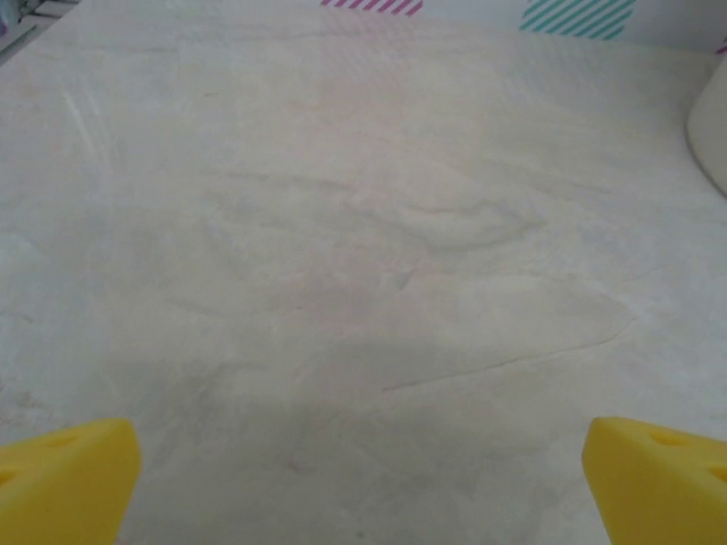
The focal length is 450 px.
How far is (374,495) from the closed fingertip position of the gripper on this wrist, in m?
0.058

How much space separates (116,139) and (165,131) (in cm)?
2.5

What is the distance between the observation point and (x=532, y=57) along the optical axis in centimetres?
34.2

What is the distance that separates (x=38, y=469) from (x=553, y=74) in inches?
14.54

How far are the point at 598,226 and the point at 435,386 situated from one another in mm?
130

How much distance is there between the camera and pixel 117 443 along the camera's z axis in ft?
0.283

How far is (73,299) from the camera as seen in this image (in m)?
0.175

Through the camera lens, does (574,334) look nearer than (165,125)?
Yes

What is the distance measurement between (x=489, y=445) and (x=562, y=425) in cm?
3.0

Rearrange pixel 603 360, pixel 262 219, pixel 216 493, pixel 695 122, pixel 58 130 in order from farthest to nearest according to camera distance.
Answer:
pixel 695 122 > pixel 58 130 > pixel 262 219 > pixel 603 360 > pixel 216 493

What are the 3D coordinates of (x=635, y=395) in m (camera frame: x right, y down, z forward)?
(0.106, 0.046, 0.168)

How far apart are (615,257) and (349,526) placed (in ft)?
0.564

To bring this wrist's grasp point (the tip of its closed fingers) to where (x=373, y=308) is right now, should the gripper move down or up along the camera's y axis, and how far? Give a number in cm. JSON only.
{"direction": "up", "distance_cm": 2.1}

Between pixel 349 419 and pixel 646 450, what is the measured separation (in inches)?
3.83

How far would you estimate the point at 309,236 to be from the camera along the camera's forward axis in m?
0.206

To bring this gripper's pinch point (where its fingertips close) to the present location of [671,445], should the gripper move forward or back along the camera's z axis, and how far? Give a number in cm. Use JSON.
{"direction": "back", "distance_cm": 1.7}

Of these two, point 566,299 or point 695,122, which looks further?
point 695,122

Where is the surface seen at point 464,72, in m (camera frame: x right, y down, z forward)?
(0.077, -0.145, 0.319)

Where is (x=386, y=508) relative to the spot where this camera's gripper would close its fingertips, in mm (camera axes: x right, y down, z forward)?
(8, 37, 45)

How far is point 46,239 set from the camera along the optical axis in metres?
0.193

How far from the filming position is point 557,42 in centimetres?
36.3

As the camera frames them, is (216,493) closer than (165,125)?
Yes

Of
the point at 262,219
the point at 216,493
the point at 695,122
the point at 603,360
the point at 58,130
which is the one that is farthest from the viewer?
the point at 695,122

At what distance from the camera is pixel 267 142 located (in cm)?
24.8

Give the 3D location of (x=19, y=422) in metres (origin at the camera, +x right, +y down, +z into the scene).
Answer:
(-0.110, 0.049, 0.145)

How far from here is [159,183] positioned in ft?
0.725

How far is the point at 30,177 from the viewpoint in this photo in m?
0.216
